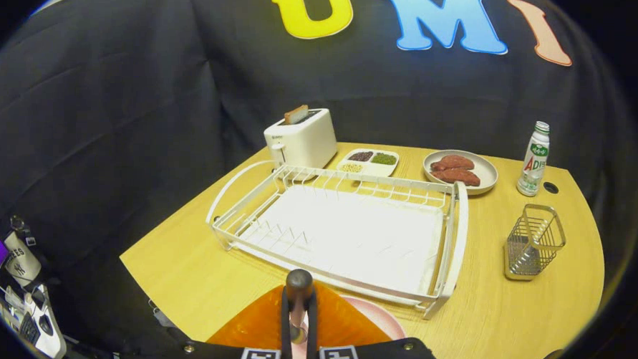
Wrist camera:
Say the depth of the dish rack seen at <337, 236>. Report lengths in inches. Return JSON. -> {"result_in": 16.3}
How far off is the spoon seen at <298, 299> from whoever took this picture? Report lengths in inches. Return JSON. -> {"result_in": 4.3}
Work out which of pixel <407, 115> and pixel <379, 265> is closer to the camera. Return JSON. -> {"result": "pixel <379, 265>"}
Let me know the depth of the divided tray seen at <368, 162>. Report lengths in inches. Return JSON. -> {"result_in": 26.1}
